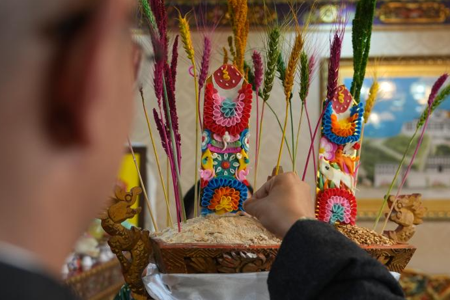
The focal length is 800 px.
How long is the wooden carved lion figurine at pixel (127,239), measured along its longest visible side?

About 13.4 cm.

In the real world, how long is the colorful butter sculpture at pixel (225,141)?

About 17.9 cm.

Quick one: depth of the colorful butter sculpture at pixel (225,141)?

About 96.1 cm.

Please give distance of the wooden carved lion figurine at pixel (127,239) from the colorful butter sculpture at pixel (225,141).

About 16.5 cm.

